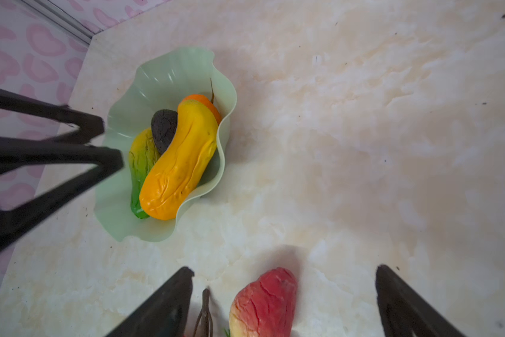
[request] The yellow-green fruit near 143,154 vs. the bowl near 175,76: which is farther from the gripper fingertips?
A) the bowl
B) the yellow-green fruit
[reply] A
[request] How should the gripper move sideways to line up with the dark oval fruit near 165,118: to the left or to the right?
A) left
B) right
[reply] A
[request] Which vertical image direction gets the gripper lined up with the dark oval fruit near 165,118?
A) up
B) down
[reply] A
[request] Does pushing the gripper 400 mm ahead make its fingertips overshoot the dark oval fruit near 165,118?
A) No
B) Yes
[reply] B
